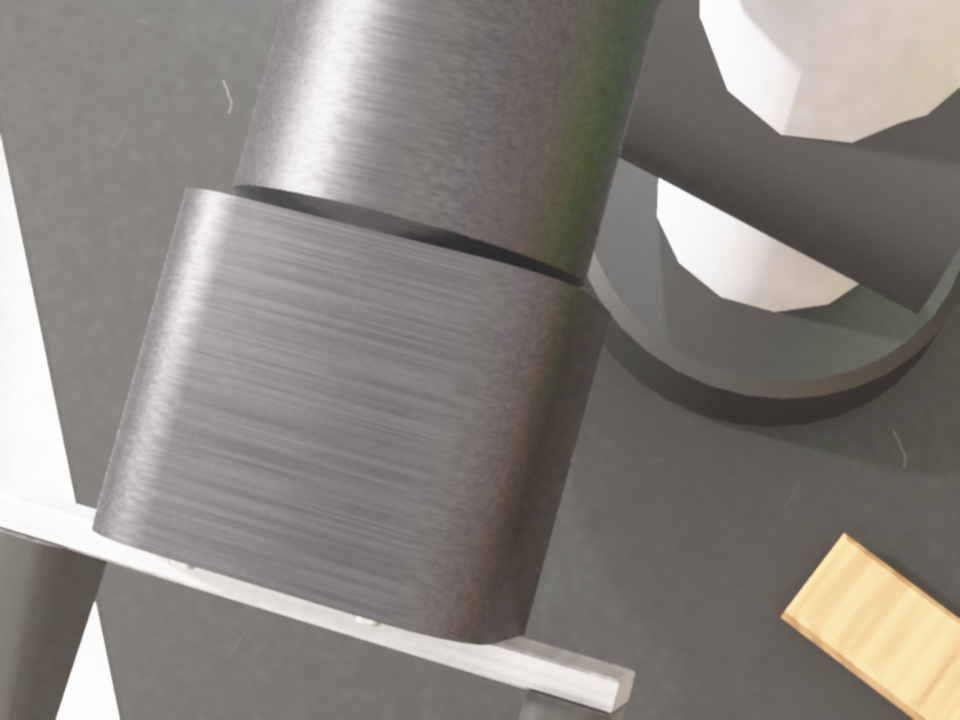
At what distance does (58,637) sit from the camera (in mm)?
329

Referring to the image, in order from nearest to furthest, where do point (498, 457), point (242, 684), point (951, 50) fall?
1. point (498, 457)
2. point (951, 50)
3. point (242, 684)

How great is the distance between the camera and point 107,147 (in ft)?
1.91

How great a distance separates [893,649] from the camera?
51.5 cm

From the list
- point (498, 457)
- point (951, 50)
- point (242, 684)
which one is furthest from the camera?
point (242, 684)

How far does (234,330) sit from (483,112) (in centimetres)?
5.5

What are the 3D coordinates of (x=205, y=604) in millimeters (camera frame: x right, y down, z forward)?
(-81, 72, 531)

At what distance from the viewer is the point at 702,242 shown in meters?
0.51

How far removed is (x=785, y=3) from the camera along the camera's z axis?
0.37m

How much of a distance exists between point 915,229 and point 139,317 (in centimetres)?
25.3

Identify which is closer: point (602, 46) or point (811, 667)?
point (602, 46)

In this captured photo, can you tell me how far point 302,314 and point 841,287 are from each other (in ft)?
0.85

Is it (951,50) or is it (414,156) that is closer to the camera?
(414,156)

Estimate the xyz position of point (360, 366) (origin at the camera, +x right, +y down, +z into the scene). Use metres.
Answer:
(-0.020, 0.001, 0.293)

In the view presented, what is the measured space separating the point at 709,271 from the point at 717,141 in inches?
3.62

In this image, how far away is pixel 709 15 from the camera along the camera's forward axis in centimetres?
41.0

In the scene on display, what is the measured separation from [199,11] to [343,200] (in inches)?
12.85

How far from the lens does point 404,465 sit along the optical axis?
0.29 meters

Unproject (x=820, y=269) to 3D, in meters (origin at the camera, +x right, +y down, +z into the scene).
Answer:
(0.095, -0.025, 0.499)

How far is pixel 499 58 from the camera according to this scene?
11.57 inches

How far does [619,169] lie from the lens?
541 mm

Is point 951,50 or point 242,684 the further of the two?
point 242,684
